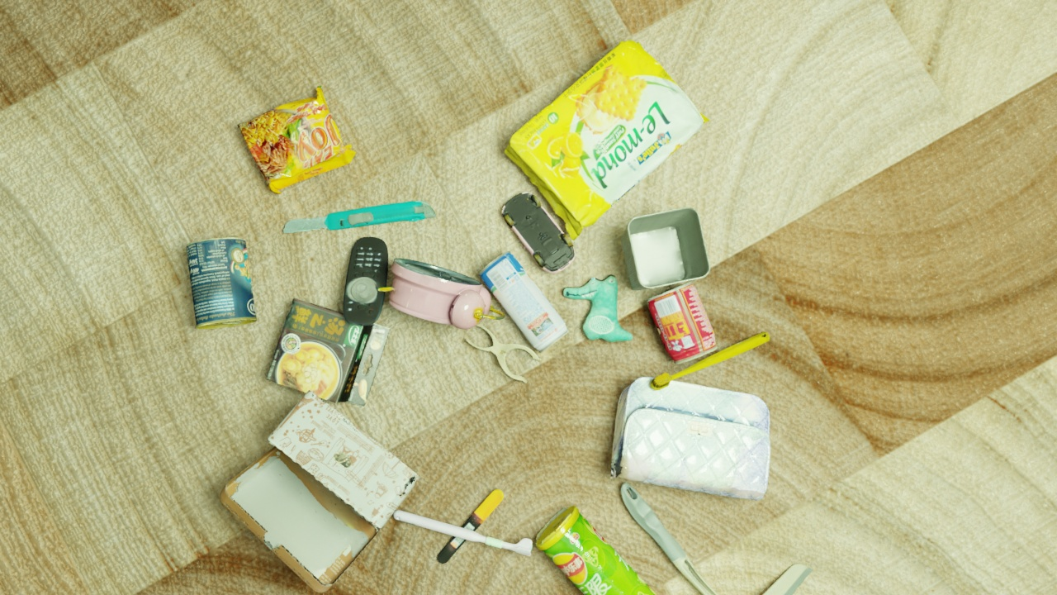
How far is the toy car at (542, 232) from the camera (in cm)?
101.7
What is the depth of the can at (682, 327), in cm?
99.3
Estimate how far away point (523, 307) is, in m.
0.974
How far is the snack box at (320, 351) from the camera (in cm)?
100.1
